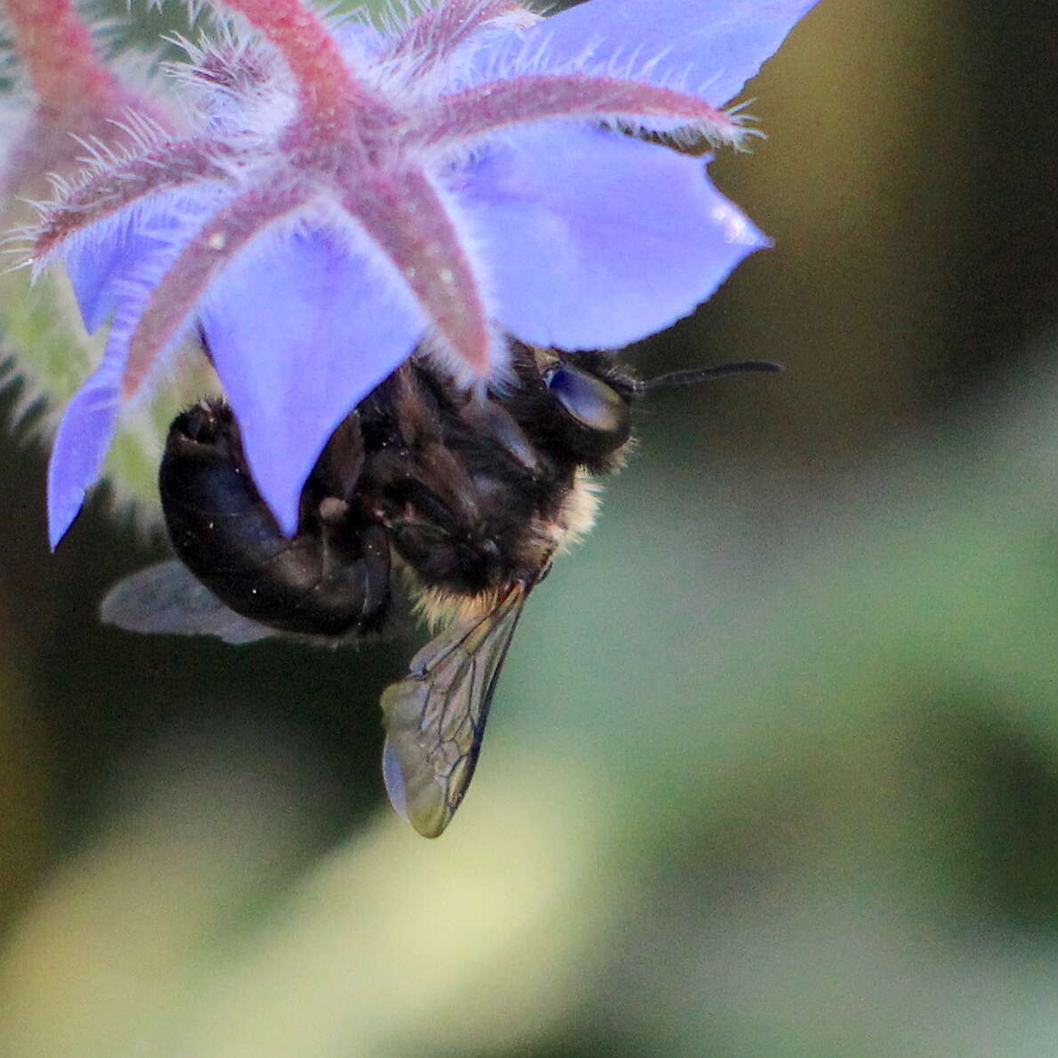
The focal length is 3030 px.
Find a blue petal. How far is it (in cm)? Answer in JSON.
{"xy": [675, 23], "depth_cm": 7.5}
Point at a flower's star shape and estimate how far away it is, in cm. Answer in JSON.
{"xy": [424, 206], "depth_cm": 7.0}
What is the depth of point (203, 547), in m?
0.08
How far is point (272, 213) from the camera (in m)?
0.07
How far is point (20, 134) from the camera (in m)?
0.09
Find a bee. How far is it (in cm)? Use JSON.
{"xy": [400, 532], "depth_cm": 8.0}
